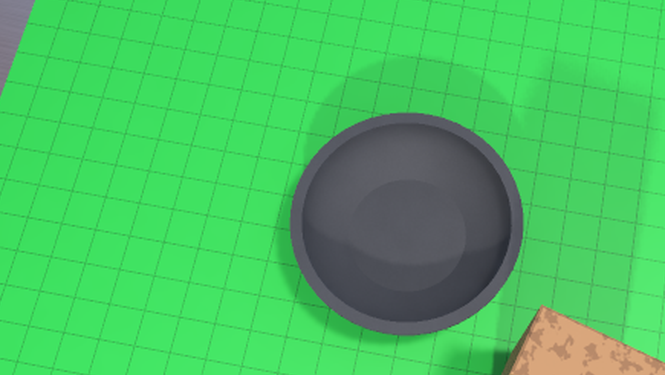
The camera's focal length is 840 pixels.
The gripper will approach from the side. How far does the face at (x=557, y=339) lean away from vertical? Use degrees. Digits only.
90

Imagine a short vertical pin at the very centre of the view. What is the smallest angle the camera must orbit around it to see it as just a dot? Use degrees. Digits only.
22

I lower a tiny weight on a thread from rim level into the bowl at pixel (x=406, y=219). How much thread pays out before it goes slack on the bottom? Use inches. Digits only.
0.7

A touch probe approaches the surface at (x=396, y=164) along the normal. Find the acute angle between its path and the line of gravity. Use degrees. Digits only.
32

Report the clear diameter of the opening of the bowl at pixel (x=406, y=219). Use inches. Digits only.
2.9

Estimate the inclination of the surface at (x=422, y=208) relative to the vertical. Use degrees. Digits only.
90

